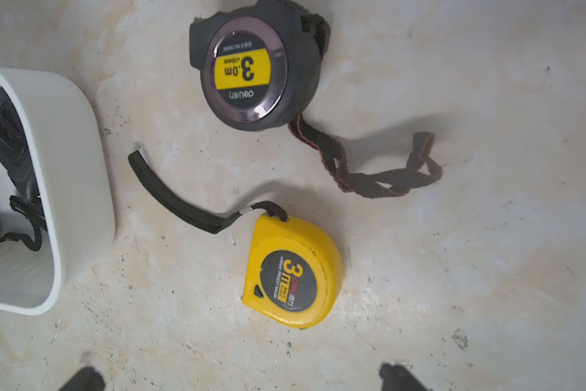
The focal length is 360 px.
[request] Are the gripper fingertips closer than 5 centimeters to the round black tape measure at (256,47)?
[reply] No.
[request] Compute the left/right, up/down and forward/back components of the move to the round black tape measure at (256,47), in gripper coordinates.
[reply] 0.4 centimeters to the right, 5.8 centimeters up, 11.5 centimeters forward.
